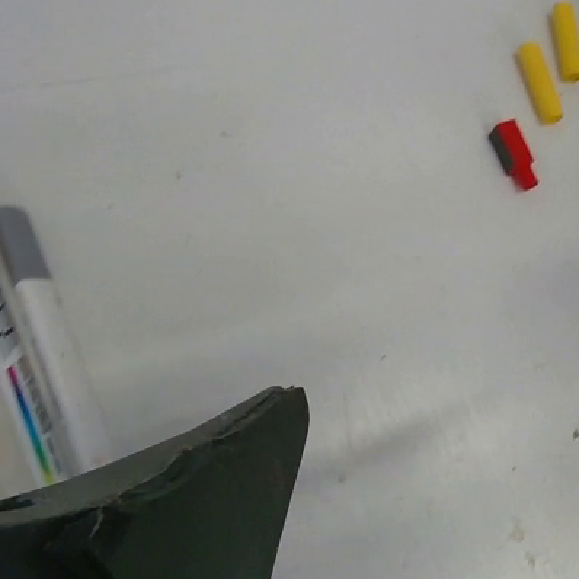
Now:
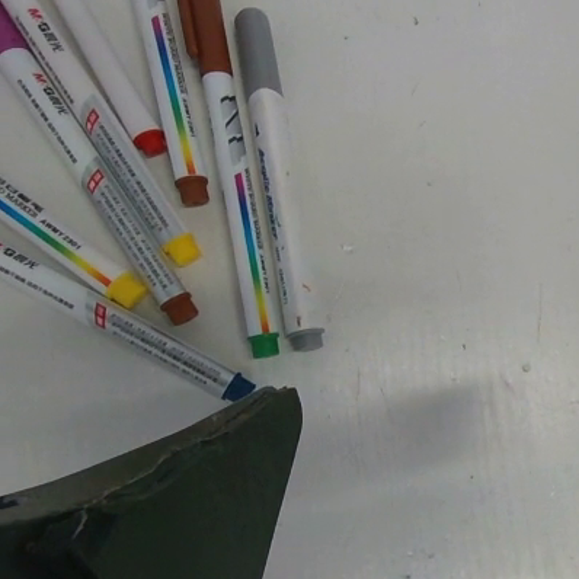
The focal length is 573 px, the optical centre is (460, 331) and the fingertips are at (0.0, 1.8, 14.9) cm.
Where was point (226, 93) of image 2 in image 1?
out of view
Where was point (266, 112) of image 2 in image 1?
[31, 301]
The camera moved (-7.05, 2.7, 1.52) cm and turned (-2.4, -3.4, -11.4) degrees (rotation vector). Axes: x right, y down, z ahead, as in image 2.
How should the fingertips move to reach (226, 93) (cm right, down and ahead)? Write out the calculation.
In image 1: out of view, so can't triangulate
Depth by eye ~ 19.4 cm
Right of the camera ~ -8.0 cm
Down from the camera ~ -8.2 cm
From the fingertips = (right, down, depth) - fingertips = (-8.0, -8.2, 19.4) - (0.0, 1.8, 14.9) = (-8.0, -10.0, 4.5) cm
Would the fingertips close on that exact spot? no
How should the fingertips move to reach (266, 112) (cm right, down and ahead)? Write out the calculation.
In image 1: (31, 301)
Lens distortion: small
Corrected for the turn = (31, 301) rotated by (2.4, 3.4, 11.4) degrees = (95, 201)
Disparity in x = 95 - 266 = -171 px
Pixels from centre = 95 - 460 = -365 px
Depth = (focal length * move right - pixels from centre * move ahead) / disparity = (573 * (-7.05) - (-365) * 1.52) / (-171) = (-4039.65 - (-554.8)) / (-171) = -3484.85 / (-171) = 20.4 cm
Right of the camera = (x - centre x) * depth / focal length = (266 - 460) * 20.4 / 573 = -6.9 cm
Down from the camera = (y - centre y) * depth / focal length = (112 - 331) * 20.4 / 573 = -7.8 cm
From the fingertips = (right, down, depth) - fingertips = (-6.9, -7.8, 20.4) - (0.0, 1.8, 14.9) = (-6.9, -9.6, 5.5) cm
Would the fingertips close on that exact spot? no
